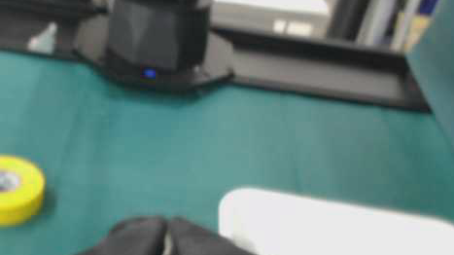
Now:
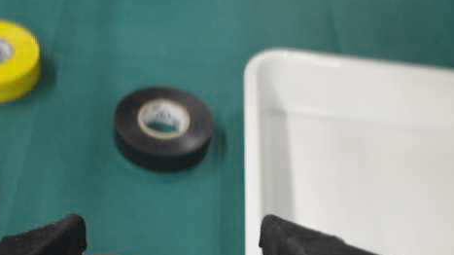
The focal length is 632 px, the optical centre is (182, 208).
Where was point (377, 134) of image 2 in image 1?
out of view
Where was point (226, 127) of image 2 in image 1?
hidden
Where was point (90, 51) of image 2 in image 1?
[87, 185]
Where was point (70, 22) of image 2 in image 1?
[70, 162]
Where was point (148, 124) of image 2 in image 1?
hidden
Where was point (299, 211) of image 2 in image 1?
out of view
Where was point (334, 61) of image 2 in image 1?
[297, 198]
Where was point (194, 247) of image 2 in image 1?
out of view
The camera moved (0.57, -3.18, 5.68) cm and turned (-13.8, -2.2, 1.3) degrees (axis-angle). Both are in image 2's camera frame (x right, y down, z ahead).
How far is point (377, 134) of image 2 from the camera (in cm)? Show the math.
In image 1: out of view, so can't triangulate
Estimated depth ≈ 48.3 cm
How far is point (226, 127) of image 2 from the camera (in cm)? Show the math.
In image 1: hidden, so can't triangulate
Estimated depth ≈ 47.2 cm
